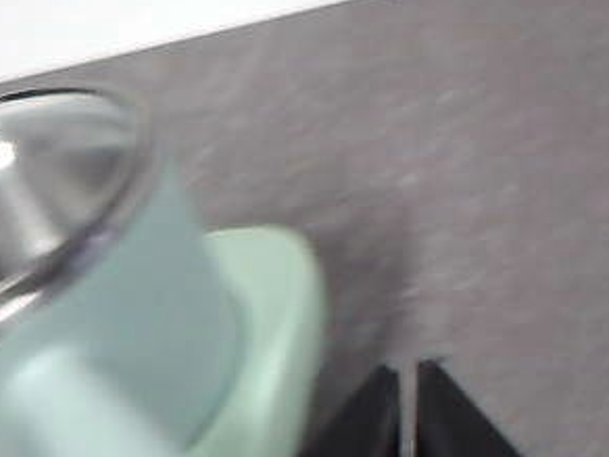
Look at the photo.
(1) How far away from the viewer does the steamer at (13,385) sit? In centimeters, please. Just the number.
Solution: 28.4
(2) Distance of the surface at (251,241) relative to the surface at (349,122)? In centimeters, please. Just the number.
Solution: 20.0
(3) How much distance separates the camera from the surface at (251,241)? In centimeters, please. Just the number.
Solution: 42.3
